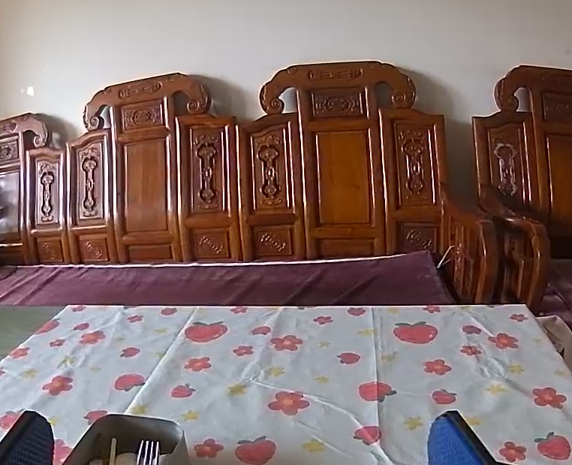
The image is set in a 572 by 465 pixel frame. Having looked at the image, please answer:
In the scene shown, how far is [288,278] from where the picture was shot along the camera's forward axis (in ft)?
4.485

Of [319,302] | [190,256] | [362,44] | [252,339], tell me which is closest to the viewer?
[252,339]

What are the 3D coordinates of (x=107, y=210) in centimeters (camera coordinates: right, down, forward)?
(-67.3, -9.3, 166.9)

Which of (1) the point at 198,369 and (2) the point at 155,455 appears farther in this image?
(1) the point at 198,369

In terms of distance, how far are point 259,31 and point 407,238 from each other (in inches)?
34.48

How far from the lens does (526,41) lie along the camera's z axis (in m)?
1.385

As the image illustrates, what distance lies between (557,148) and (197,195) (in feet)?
4.186

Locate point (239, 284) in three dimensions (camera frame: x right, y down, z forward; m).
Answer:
(-0.137, 0.152, 1.349)

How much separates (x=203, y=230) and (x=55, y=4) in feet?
3.865

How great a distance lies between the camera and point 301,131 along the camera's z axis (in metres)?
1.537

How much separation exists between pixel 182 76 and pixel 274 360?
120.2cm

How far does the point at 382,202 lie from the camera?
4.916 feet

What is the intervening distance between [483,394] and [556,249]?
104.1 cm

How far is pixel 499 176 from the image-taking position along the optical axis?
4.700 ft

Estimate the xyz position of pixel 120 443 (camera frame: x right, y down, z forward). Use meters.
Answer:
(-0.207, 0.264, 0.513)

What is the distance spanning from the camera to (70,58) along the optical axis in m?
1.656

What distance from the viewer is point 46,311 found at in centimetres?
97.0

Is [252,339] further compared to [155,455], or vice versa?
[252,339]

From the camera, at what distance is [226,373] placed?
27.39 inches

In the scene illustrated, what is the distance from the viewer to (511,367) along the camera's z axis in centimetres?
65.0

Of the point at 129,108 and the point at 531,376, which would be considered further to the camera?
the point at 129,108

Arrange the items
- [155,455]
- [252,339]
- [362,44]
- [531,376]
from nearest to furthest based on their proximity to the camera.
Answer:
[155,455], [531,376], [252,339], [362,44]

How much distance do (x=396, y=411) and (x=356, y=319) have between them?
0.939 feet
